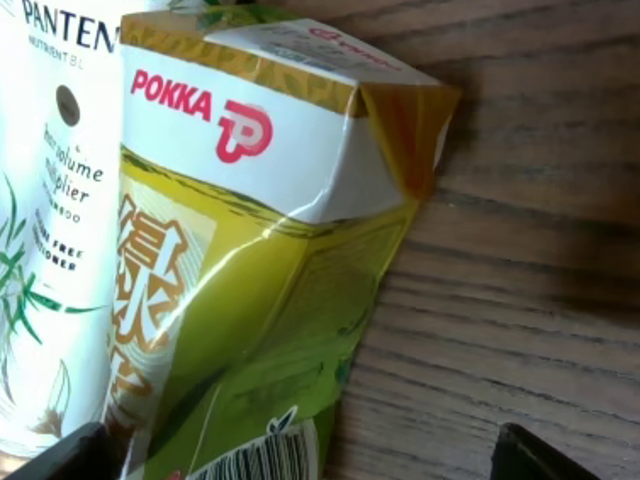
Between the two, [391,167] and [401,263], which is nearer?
[391,167]

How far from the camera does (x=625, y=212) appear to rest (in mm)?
109

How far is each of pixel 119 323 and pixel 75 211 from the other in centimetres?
4.1

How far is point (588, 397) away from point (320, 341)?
60 mm

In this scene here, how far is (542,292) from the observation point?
0.119 metres

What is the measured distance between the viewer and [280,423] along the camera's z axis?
0.126m

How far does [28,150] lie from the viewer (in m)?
0.134

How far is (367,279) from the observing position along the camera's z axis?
11.7 centimetres

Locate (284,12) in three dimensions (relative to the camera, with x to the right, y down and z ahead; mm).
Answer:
(-8, -51, 124)

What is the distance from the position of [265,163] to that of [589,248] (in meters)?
0.070

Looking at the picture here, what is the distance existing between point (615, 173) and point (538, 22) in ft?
0.107

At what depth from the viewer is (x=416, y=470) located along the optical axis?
5.72 inches

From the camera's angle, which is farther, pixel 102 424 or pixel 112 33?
pixel 112 33

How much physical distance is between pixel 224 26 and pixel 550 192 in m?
0.072

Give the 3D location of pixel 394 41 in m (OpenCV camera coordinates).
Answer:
(0.016, -0.043, 0.120)

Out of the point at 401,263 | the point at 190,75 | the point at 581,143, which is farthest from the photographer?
the point at 401,263

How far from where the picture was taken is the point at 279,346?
0.108 meters

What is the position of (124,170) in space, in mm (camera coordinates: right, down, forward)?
(-35, -12, 98)

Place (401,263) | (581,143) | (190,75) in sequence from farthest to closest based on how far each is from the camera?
1. (401,263)
2. (581,143)
3. (190,75)

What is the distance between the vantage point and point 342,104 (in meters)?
0.082

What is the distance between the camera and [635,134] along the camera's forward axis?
10.5 centimetres

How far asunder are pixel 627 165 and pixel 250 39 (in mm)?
74
